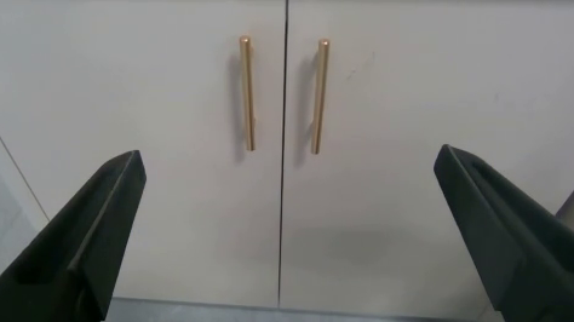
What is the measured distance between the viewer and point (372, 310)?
30.28 inches

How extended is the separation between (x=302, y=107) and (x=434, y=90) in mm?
143

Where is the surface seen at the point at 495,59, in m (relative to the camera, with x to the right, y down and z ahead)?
(0.210, -0.102, 0.417)

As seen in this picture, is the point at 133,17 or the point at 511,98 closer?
the point at 133,17

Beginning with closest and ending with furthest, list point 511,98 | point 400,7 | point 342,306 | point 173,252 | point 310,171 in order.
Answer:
1. point 400,7
2. point 511,98
3. point 310,171
4. point 173,252
5. point 342,306

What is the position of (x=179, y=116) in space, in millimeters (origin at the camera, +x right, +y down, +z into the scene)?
(-128, -52, 466)

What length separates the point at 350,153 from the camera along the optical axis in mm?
501

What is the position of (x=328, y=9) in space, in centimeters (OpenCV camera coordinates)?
(3.8, -14.2, 37.9)

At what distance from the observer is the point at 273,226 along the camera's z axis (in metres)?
0.60

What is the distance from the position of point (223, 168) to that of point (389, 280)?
1.233 ft

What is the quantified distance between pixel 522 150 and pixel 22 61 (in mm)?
591

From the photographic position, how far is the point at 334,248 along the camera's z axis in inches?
25.01

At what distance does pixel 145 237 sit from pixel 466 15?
1.732 feet

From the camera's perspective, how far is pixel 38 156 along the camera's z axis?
1.688 ft

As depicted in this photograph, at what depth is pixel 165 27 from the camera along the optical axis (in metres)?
0.39

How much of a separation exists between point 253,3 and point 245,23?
0.072ft

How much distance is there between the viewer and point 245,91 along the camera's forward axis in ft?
1.40

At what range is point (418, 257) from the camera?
65.1 cm

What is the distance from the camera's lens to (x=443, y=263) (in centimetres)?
66.4

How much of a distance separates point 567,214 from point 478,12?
39.9 centimetres

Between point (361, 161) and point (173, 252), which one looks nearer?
point (361, 161)

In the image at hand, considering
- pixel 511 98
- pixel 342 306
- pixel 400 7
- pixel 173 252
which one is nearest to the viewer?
pixel 400 7
